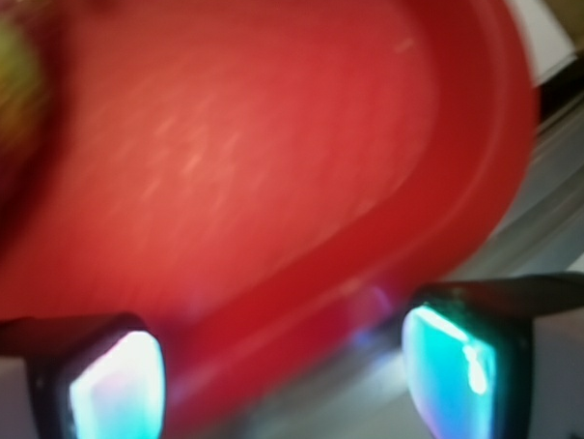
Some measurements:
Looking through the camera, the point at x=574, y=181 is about 105mm away.
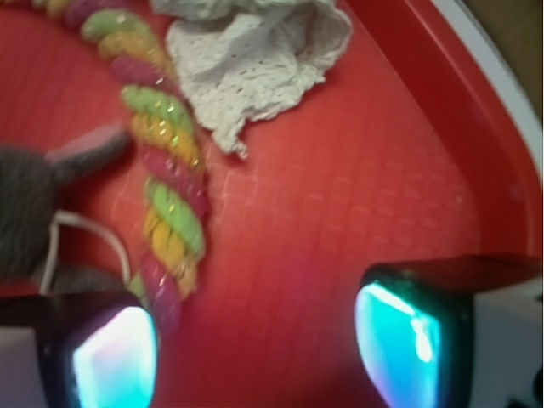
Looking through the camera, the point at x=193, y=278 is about 79mm away.
